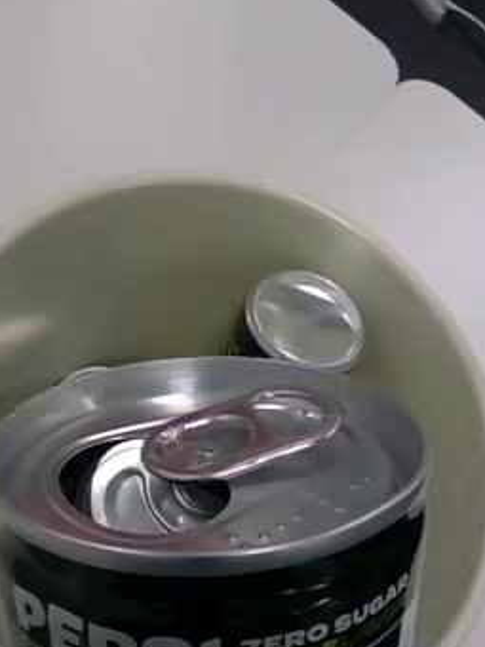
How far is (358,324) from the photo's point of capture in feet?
1.042

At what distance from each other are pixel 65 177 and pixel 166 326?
0.265 metres

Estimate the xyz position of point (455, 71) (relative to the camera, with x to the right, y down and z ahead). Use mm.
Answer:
(588, -688, 2180)

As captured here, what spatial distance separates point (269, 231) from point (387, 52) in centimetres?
48.9

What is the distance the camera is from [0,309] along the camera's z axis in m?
0.286

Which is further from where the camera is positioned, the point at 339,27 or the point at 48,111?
the point at 339,27

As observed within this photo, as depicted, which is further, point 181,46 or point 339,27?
point 339,27

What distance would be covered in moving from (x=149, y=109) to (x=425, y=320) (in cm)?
39.5

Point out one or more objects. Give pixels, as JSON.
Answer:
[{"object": "can", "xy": [217, 606]}]

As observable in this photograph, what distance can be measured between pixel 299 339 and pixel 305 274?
30mm

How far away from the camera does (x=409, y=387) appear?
1.027 feet

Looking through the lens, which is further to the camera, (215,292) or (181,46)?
(181,46)

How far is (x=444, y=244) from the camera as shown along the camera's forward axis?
633 millimetres

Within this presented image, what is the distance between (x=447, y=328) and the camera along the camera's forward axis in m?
0.296

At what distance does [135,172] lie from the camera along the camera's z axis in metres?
0.590

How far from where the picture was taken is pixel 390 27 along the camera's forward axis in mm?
2204

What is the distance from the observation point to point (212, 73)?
0.664 m

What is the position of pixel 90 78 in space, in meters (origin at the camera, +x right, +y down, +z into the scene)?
(-0.122, -0.194, 0.625)
